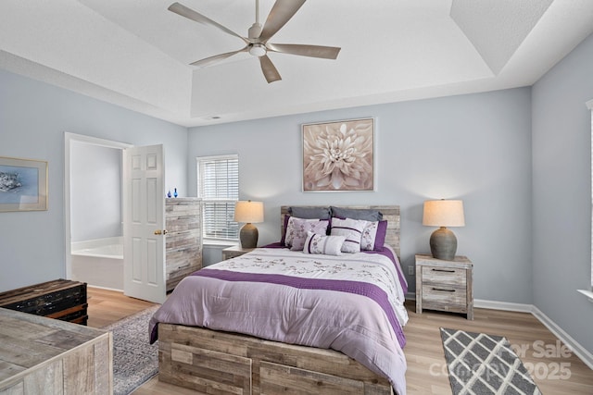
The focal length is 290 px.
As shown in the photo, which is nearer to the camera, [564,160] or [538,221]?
[564,160]

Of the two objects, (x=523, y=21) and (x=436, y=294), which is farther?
(x=436, y=294)

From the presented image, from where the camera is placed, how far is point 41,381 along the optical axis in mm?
844

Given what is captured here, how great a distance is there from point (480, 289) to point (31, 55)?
518cm

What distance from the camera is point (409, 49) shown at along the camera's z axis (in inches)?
123

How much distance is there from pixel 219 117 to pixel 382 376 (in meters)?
3.99

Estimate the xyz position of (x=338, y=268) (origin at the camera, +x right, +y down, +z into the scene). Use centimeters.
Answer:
(37, 62, 256)

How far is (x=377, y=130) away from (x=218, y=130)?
2636mm

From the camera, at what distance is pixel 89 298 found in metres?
4.00

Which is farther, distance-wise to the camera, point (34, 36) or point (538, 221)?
point (538, 221)

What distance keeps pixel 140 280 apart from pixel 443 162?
4.27 metres

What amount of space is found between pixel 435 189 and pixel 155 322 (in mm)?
3362

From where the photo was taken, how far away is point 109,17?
280 cm

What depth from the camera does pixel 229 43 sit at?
3223 millimetres

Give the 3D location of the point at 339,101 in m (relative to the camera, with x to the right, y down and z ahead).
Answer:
(0.56, -1.25, 3.80)

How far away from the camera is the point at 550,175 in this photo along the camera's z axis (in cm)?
292

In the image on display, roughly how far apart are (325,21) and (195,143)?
124 inches

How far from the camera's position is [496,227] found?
11.4 ft

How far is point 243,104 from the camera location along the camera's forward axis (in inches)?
163

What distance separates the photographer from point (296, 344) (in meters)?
1.88

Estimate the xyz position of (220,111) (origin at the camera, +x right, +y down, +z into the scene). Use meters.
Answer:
(-1.11, -1.25, 4.27)

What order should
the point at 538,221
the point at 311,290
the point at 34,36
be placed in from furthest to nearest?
the point at 538,221 → the point at 34,36 → the point at 311,290

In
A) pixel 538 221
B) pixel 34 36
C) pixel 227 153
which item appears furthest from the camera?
pixel 227 153
